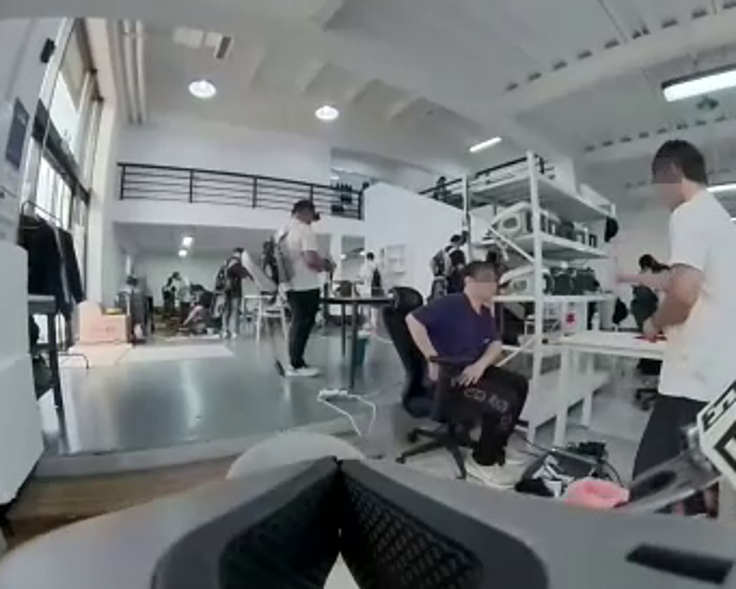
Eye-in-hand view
What's the camera depth reading for the spot at pixel (63, 305)? Roughly is fine. Answer: approx. 1.9 m
Is the separation between the spot at pixel (499, 130) and the camera under 1.3 m? (Y/N) Answer: N
Can you see the seated person? (Y/N) Answer: Y
